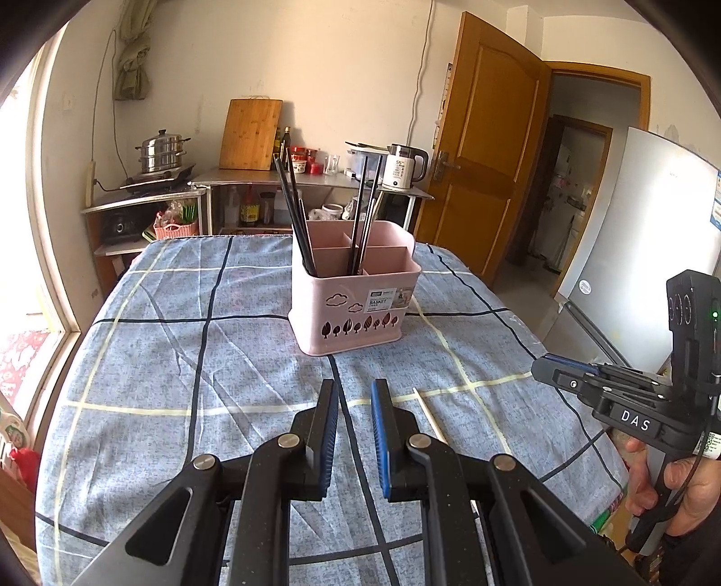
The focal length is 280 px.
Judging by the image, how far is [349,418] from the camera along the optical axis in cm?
27.5

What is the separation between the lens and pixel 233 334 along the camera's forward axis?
1.115 ft

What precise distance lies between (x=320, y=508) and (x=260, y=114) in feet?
5.563

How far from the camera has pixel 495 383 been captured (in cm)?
34.4

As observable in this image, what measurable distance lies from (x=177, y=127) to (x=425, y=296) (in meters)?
1.692

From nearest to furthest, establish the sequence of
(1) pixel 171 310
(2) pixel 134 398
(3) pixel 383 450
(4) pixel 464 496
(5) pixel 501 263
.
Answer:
(4) pixel 464 496 → (3) pixel 383 450 → (2) pixel 134 398 → (1) pixel 171 310 → (5) pixel 501 263

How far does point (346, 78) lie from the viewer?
1185mm

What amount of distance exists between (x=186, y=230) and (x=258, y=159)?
1.917ft

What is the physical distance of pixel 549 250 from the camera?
121.81 inches

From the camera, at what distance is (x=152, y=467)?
0.177 meters

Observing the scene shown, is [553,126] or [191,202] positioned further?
[553,126]

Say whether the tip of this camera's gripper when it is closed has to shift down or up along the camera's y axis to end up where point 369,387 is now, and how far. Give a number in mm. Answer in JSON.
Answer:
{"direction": "down", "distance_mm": 48}

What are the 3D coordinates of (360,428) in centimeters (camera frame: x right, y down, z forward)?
(0.3, 11.5, 26.7)

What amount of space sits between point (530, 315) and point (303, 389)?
2.296m

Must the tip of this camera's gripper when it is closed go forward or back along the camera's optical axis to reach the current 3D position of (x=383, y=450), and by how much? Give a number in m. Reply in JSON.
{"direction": "back", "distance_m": 0.052}

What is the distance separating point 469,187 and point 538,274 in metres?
2.211

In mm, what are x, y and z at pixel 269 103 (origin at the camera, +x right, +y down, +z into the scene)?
(-492, -1183, 1152)

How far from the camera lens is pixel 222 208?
1.354 meters

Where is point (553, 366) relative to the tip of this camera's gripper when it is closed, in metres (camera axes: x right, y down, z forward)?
(0.145, 0.003, 0.035)

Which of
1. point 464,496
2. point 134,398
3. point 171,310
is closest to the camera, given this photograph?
point 464,496

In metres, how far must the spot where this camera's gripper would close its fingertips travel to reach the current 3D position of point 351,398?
0.176

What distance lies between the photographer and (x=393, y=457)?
0.243 feet

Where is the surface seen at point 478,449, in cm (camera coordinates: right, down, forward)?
(13.4, 14.8, 26.1)

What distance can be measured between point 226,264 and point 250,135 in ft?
4.014

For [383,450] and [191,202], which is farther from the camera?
[191,202]

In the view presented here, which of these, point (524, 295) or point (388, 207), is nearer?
point (388, 207)

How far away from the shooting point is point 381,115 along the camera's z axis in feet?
4.528
